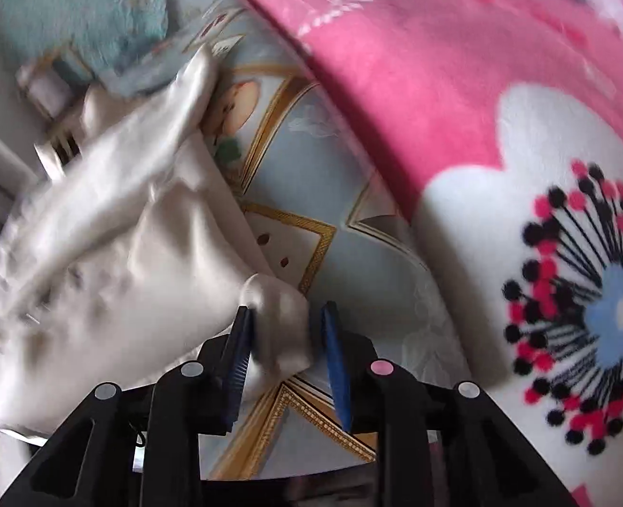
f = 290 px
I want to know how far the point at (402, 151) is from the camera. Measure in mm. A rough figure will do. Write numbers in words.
one hundred sixty-eight millimetres
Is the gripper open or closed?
Partly open, with cloth between its fingers.
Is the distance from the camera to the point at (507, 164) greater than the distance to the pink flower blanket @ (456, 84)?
no
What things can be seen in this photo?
A shiny cream cloth, a grey-blue fabric printed with gold frames, a pink and white flower-patterned fabric, and a black two-fingered gripper.
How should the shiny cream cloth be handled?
Grip a fold of it gently but firmly and lift it slowly, so the smooth fabric doesn't slip or snag.
